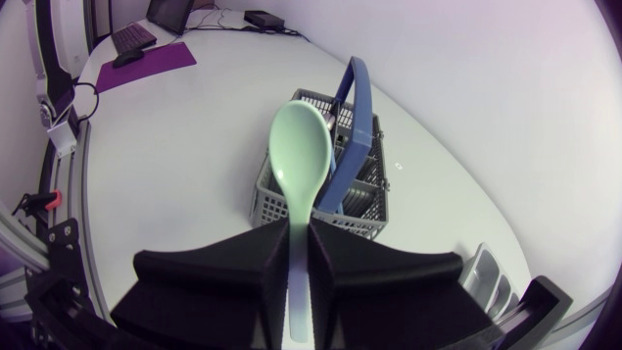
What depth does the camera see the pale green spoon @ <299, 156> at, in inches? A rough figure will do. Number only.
4
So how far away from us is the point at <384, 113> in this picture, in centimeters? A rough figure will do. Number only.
63
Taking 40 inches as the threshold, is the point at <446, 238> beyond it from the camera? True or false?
false
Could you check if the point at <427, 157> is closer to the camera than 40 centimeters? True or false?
false
